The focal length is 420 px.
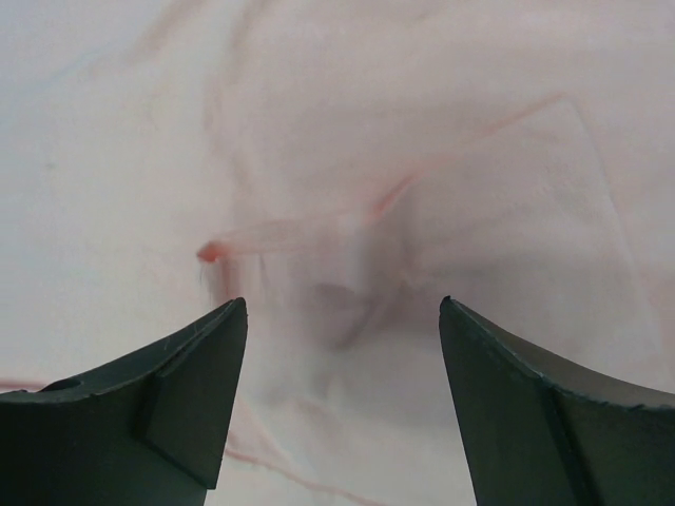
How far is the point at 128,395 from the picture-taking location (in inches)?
2.70

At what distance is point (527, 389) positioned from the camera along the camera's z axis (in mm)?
78

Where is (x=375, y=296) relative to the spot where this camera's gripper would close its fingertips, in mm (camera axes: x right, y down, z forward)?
(14, -2, 26)

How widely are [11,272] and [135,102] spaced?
12.5cm

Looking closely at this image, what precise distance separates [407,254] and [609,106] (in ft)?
0.285

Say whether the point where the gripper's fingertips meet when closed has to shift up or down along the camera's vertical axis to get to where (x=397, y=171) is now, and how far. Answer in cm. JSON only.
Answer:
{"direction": "up", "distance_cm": 5.2}

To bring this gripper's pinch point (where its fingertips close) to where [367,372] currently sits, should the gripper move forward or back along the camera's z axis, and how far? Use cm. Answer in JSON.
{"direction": "forward", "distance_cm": 3.4}

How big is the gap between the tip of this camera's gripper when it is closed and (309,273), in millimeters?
37

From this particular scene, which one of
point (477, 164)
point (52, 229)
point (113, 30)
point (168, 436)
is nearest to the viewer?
point (168, 436)

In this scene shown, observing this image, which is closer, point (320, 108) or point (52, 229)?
point (320, 108)

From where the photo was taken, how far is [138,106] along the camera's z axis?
18.4cm

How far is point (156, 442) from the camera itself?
0.078m

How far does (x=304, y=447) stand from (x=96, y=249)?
14.3cm

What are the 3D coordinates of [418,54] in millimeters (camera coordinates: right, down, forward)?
(27, -75, 151)

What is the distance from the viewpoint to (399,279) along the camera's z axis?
0.563 feet

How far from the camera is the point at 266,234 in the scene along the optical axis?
0.597ft

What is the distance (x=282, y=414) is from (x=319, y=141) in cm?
12.8

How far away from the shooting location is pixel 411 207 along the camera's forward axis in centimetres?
16.4

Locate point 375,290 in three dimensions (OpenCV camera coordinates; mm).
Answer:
(13, 13, 175)

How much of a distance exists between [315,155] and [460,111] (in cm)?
5.8

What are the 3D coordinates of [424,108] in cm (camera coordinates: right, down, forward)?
(2.9, -5.7, 15.5)

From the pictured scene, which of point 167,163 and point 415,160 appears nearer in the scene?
point 415,160

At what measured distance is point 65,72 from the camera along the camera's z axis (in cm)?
18.9

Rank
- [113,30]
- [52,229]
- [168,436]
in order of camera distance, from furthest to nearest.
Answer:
[52,229]
[113,30]
[168,436]

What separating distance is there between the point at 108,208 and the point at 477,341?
0.181m

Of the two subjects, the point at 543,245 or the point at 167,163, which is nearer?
the point at 543,245

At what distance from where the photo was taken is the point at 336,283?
0.179 meters
